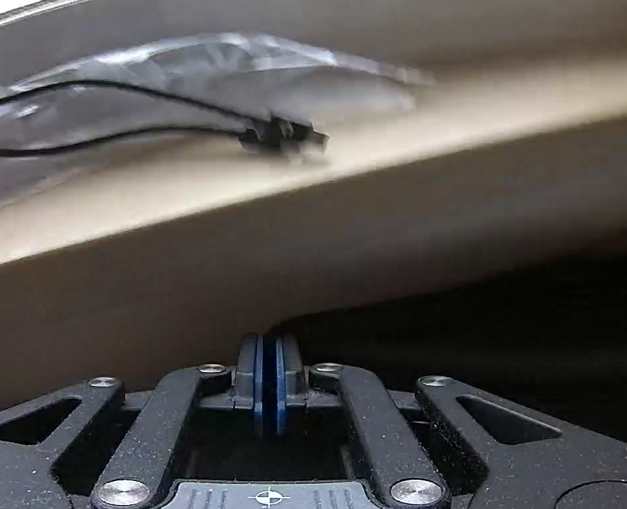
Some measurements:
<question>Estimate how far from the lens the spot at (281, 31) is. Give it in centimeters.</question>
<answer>26.2 cm</answer>
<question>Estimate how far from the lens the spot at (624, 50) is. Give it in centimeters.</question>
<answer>32.3 cm</answer>
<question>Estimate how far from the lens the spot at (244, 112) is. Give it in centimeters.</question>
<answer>19.5 cm</answer>
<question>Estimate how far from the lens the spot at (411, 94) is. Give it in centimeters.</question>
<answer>23.7 cm</answer>
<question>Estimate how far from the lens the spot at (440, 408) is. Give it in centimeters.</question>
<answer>8.4 cm</answer>
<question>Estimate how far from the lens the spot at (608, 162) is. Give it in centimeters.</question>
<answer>22.3 cm</answer>
